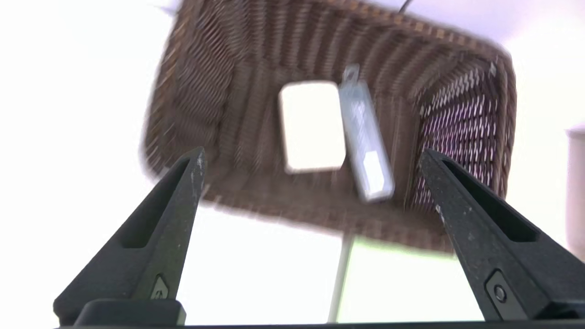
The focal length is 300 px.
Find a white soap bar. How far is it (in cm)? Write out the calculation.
Location: (313, 137)
Opposite edges: (308, 81), (316, 171)
Size in the image = √((316 − 308)² + (171 − 81)²) = 90 px
Real size ≈ 9.8 cm
Depth = focal length × real size / size in the image = 300 × 9.8 / 90 = 32.7 cm
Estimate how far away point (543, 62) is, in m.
0.295
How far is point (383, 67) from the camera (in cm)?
32.5
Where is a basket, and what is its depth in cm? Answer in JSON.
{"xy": [248, 46], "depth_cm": 33.1}
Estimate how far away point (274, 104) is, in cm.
33.9
